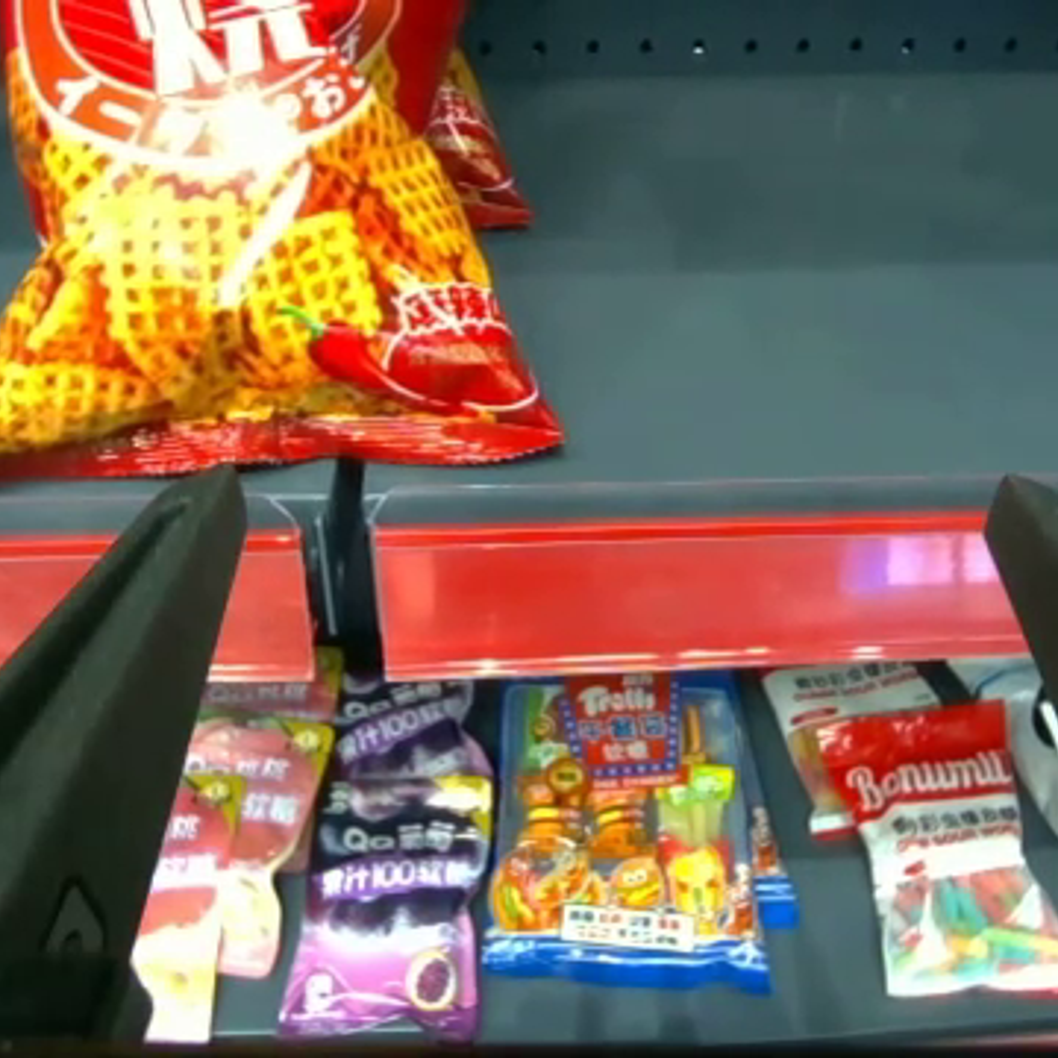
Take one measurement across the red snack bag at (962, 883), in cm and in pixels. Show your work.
True size ≈ 13.9 cm
Edges: (915, 715), (992, 987)
Size in the image = √((992 - 915)² + (987 - 715)²) = 283 px
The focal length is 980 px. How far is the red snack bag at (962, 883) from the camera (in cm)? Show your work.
Depth = focal length · true size / size in the image = 980 · 13.9 / 283 = 48.1 cm
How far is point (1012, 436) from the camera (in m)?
0.23
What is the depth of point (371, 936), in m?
0.48
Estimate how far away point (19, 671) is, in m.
0.09
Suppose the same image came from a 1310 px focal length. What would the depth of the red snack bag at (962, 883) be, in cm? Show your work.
Depth = focal length · true size / size in the image = 1310 · 13.9 / 283 = 64.3 cm
